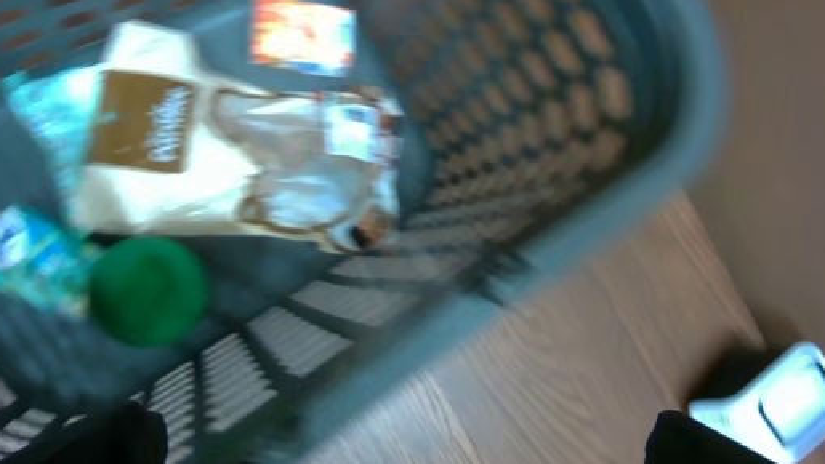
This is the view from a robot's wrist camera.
From the wrist camera, does the teal wrapper @ column 32, row 261 show up left or right of the gripper? Return JSON. Answer: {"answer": "left"}
The teal wrapper @ column 32, row 261 is how far from the camera? (Unit: inches) A rough figure will do. Return JSON. Answer: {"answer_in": 13}
